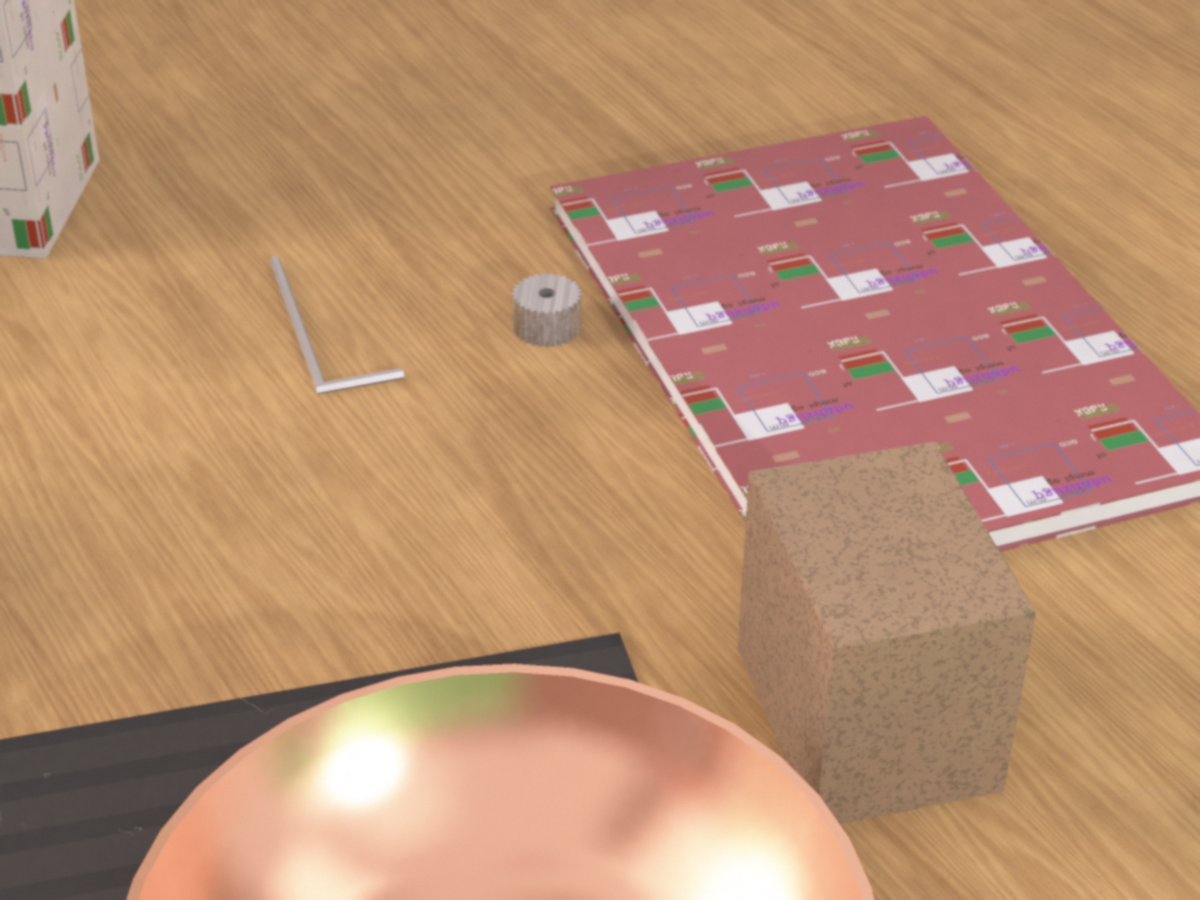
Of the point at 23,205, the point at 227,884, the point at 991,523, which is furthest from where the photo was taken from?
the point at 23,205

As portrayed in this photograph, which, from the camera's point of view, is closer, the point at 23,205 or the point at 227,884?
the point at 227,884

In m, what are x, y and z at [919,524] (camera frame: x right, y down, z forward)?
(0.088, 0.021, 0.611)

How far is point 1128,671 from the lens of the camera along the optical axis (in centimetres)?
66.8

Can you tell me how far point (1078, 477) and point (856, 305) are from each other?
0.378 ft

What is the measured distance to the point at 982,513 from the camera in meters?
0.708

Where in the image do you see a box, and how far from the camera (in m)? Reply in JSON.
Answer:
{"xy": [882, 631], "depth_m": 0.578}

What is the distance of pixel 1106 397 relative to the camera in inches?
29.72

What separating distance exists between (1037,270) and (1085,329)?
1.51 inches

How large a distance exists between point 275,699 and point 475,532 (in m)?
0.095

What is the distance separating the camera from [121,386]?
774mm

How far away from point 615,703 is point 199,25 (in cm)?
49.1

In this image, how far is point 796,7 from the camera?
992mm

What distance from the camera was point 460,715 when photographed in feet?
1.974

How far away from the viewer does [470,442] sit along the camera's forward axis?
0.751m

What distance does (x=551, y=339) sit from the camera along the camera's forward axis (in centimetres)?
79.2

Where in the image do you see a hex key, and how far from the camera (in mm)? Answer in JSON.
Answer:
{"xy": [309, 350], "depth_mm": 785}

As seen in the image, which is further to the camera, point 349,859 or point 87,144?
point 87,144

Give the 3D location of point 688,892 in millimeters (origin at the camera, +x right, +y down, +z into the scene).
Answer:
(23, 117, 583)
